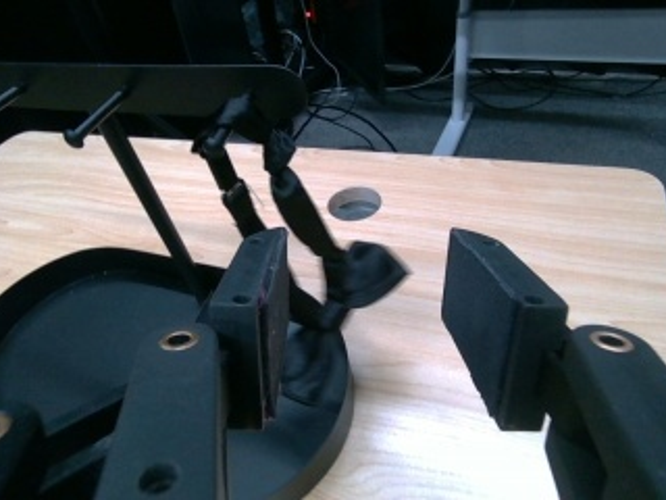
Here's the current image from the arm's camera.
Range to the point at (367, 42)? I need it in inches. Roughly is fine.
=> 60in
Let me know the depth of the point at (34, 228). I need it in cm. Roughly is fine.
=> 47cm
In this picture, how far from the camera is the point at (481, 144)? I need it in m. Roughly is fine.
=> 1.57m
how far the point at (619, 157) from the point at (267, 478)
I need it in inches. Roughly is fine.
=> 61in
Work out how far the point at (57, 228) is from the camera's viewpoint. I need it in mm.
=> 463mm
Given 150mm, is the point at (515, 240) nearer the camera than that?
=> nope
